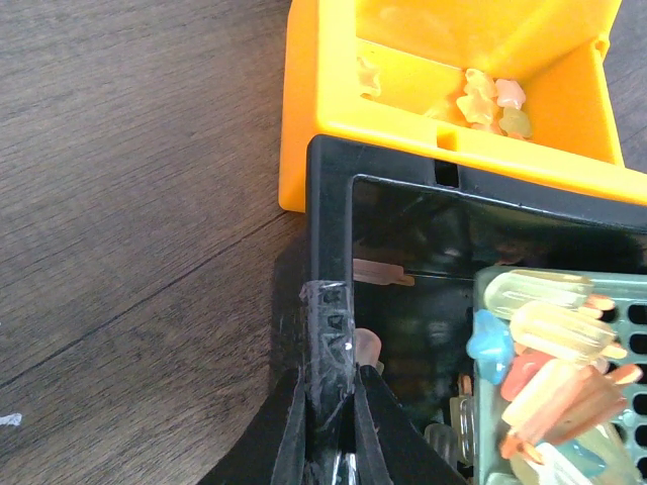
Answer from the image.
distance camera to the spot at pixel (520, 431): 11.6 centimetres
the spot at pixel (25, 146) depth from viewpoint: 13.8 centimetres
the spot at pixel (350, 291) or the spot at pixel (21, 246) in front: the spot at pixel (350, 291)
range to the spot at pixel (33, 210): 13.4 centimetres
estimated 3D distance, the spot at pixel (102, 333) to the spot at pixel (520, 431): 13.6 centimetres
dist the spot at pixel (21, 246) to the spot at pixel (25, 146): 3.7 centimetres
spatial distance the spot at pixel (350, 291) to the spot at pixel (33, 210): 11.9 centimetres
